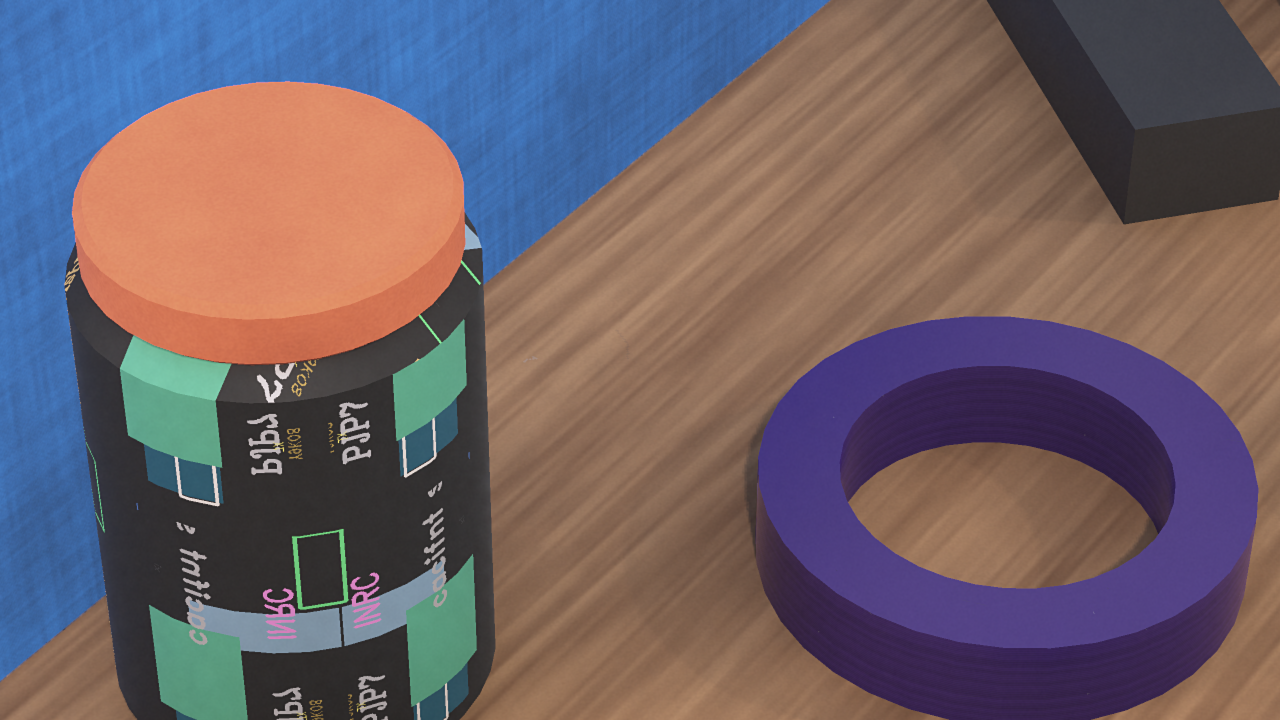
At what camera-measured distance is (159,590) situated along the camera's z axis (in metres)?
0.69

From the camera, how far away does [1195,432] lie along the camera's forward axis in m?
0.78

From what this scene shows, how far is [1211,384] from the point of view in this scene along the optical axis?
32.50 inches

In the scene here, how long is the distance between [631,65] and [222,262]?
2.001 ft

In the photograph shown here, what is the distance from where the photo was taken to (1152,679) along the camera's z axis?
738 millimetres

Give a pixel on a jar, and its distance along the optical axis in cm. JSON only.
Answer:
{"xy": [286, 409], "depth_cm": 64.8}

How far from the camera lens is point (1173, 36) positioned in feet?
2.91

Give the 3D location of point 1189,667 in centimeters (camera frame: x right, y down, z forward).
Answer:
(12.2, 6.8, 74.6)

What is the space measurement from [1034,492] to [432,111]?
1.322ft

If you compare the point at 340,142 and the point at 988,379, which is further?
the point at 988,379

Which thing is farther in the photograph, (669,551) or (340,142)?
(669,551)

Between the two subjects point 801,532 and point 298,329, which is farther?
point 801,532

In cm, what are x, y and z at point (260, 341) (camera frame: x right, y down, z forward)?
(-7.2, -0.4, 64.1)

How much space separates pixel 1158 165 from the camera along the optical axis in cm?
86.5

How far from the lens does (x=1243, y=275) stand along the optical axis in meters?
0.86

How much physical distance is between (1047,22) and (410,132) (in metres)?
0.28

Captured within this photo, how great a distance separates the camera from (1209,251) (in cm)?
86.6

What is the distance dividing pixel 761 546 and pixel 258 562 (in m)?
0.14
